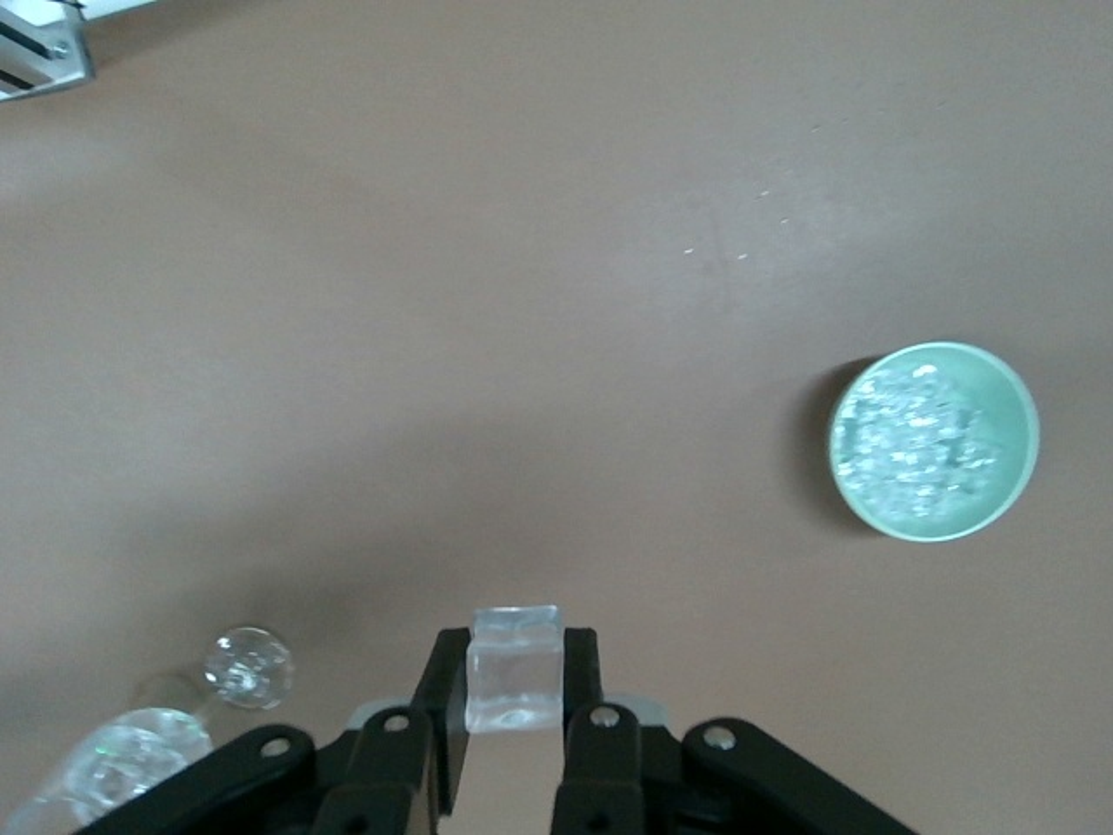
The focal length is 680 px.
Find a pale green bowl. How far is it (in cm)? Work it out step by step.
Location: (986, 381)
Opposite edges: (933, 343), (933, 541)
Span in pixels = 541 - 343 = 198 px
Actual span ≈ 13.7 cm
Depth = focal length · actual span / span in pixels = 680 · 13.7 / 198 = 47.1 cm
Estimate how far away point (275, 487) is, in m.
0.519
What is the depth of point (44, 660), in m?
0.543
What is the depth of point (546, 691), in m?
0.138
